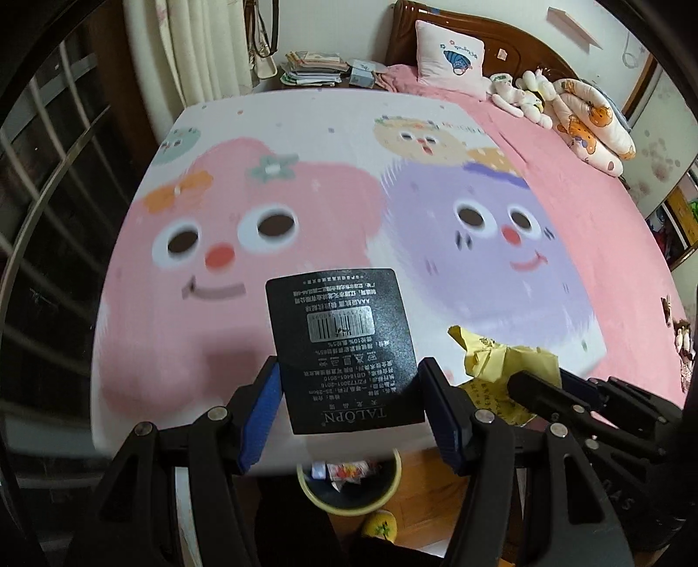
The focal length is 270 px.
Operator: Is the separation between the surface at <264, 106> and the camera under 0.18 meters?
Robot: nope
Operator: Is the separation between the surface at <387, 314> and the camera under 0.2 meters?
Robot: yep
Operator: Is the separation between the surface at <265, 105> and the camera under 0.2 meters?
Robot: nope
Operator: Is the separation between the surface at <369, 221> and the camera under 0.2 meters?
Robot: nope
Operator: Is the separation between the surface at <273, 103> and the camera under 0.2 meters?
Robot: nope
